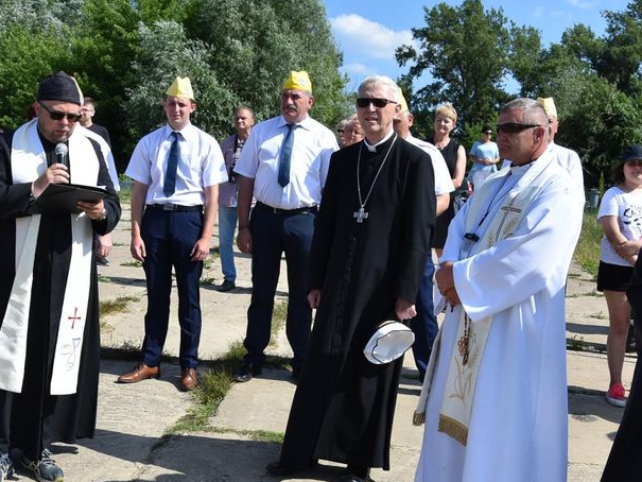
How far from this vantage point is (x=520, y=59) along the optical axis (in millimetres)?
65776

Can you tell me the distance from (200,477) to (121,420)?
3.47ft

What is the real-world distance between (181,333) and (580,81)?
148 ft

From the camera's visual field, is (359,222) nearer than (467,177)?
Yes

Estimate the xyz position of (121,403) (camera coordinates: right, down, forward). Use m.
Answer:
(-1.32, 1.08, 5.87)

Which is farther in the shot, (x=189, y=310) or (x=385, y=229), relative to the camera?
(x=189, y=310)

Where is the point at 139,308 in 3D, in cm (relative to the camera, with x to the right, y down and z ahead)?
(-181, 67, 892)

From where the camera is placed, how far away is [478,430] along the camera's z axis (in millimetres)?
3842

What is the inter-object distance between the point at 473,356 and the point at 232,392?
9.04 ft

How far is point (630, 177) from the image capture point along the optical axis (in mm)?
6780

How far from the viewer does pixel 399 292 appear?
468cm

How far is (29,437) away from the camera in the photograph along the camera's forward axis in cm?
455

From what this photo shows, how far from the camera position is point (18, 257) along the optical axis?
4532 millimetres

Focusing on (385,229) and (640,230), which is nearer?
(385,229)

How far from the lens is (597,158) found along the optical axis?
37296 mm

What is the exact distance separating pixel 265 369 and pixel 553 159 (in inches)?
140

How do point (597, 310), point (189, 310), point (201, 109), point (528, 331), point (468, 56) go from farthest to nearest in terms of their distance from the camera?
point (468, 56)
point (201, 109)
point (597, 310)
point (189, 310)
point (528, 331)

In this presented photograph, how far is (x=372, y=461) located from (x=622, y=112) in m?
33.3

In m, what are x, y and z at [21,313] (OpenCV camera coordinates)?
(-1.51, 0.37, 4.51)

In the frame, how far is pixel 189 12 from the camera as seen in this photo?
119 ft

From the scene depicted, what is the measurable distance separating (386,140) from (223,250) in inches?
228

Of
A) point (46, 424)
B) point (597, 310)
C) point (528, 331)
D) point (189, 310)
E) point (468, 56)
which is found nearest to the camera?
point (528, 331)

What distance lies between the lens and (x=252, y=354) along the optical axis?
22.0 feet
